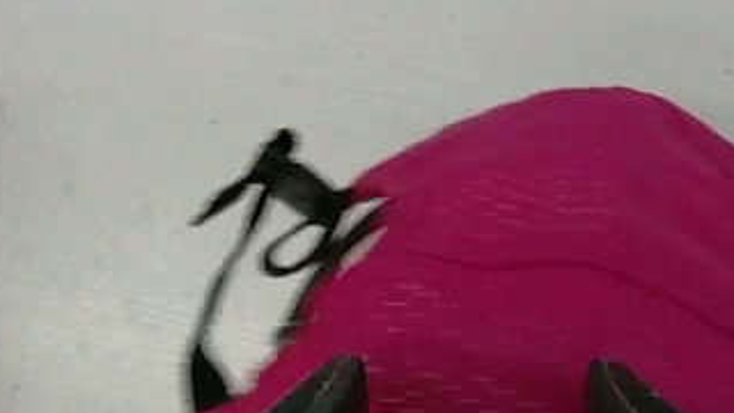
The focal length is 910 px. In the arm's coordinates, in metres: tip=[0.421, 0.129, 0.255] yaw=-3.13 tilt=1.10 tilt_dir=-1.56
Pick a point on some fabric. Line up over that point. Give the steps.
Fabric: pixel (567, 230)
Going straight down, the gripper lands at: (457, 369)
Error right in the image: about 0.022 m
Error up in the image: about 0.029 m
Image right, in the arm's axes = (cos(yaw), sin(yaw)) = (cos(-3.13), sin(-3.13)) = (-1.000, -0.012)
Image up, in the arm's axes = (-sin(yaw), cos(yaw)) = (0.012, -1.000)
Move = error right * image right + error up * image up = 0.022 * (-1.000, -0.012) + 0.029 * (0.012, -1.000) = (-0.022, -0.029) m
New position = tip + move = (0.421, 0.129) + (-0.022, -0.029) = (0.399, 0.100) m
Length of the move = sqrt((-0.022)^2 + (-0.029)^2) = 0.036 m
Lined up before moving (within 0.02 m)? 0.036 >= 0.02, so no
